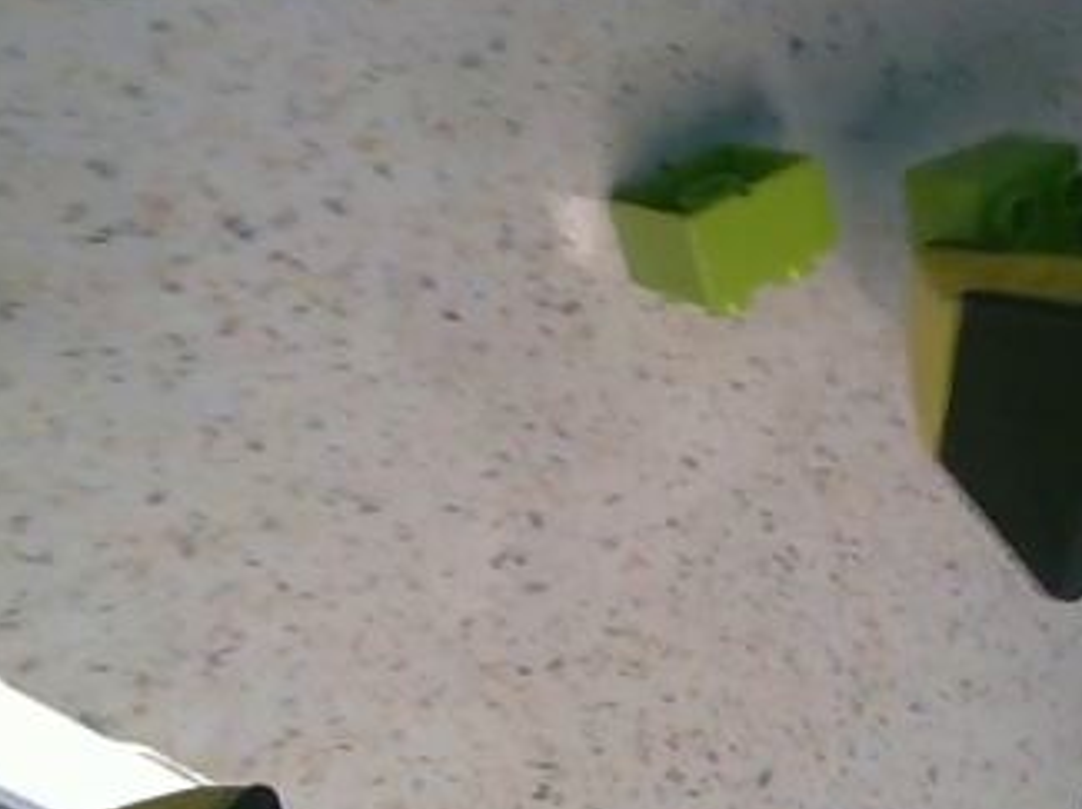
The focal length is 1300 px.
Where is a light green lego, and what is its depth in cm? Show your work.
Position in the image: (737, 218)
Edges: (626, 265), (828, 198)
Apparent size = √((828 − 626)² + (265 − 198)²) = 213 px
True size ≈ 4.2 cm
Distance = focal length × true size ÷ apparent size = 1300 × 4.2 ÷ 213 = 25.6 cm
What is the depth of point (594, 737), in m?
0.291
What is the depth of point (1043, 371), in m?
0.207
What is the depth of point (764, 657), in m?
0.311
